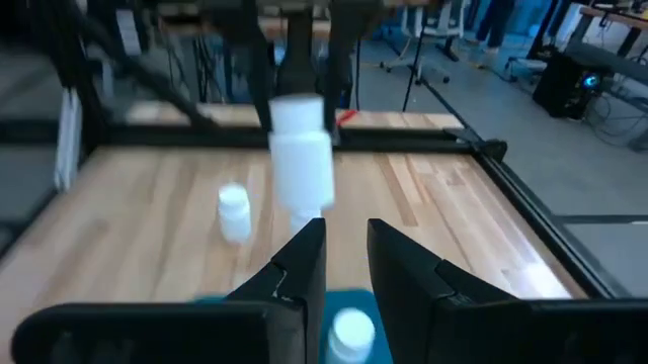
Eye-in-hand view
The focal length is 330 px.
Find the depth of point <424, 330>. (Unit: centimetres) Around 6.6 centimetres
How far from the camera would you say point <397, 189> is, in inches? Around 22.8 inches
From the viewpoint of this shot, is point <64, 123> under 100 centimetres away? Yes
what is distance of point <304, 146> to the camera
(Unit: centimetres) Around 19.3 centimetres
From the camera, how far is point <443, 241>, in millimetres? Around 487 millimetres
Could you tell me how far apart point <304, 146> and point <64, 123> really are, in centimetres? Around 54.3 centimetres
